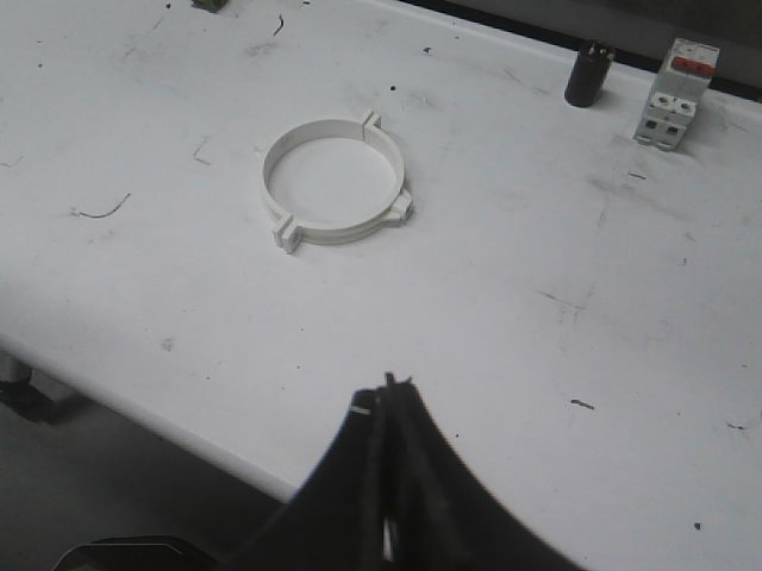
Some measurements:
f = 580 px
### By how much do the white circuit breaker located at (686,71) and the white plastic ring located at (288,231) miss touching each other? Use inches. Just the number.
8.0

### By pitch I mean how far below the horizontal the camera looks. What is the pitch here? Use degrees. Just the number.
60

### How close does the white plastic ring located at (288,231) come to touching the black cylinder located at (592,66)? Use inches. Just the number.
6.7

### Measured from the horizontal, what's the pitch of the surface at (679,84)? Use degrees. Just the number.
88

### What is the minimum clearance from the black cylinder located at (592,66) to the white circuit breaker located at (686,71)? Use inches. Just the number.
1.5

